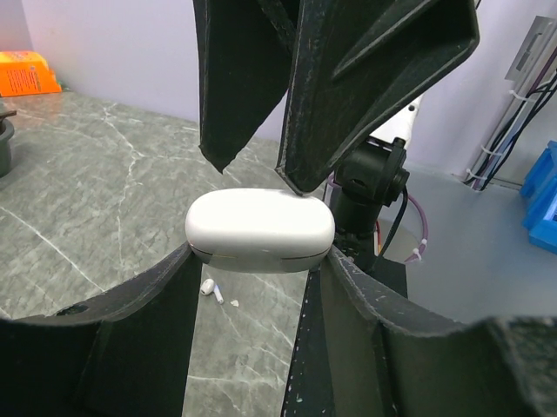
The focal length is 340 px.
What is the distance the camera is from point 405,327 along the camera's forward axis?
0.218ft

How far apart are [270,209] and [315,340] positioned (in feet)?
0.909

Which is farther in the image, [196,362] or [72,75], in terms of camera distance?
[72,75]

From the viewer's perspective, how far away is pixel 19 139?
1.859 feet

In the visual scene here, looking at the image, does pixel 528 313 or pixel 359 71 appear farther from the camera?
pixel 528 313

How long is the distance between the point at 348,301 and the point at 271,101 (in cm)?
10.6

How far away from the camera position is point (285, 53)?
0.161 meters

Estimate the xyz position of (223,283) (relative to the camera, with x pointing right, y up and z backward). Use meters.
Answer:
(-0.062, -0.084, -0.393)

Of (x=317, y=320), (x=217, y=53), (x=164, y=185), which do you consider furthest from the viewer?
(x=164, y=185)

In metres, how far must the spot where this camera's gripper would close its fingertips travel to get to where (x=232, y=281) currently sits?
0.261

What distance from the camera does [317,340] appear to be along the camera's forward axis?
35.2 cm

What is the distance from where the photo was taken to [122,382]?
0.070m

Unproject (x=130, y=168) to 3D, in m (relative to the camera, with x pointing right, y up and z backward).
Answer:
(-0.239, 0.069, -0.552)

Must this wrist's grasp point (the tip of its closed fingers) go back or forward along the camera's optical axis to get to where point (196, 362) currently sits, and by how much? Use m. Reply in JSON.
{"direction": "forward", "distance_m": 0.165}

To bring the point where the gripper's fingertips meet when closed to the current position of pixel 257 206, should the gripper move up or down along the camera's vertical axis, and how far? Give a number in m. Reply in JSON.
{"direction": "up", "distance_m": 0.019}

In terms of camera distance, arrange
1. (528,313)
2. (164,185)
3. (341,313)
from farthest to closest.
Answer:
(164,185) → (528,313) → (341,313)

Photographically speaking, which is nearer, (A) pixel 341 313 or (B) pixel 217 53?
(A) pixel 341 313

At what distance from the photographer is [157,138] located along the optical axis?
2.115 feet

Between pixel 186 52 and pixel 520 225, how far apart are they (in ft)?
2.351

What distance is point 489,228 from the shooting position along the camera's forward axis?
575 mm

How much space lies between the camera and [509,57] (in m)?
0.590

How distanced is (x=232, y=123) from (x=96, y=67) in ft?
2.521

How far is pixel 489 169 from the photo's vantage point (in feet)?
2.155

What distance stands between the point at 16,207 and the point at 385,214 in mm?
532

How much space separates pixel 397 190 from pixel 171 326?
1.183ft

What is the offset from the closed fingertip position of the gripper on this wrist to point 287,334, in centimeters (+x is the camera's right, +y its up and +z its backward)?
(1.7, -11.1, -20.5)

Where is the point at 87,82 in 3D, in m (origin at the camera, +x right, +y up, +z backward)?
(-0.439, 0.297, -0.779)
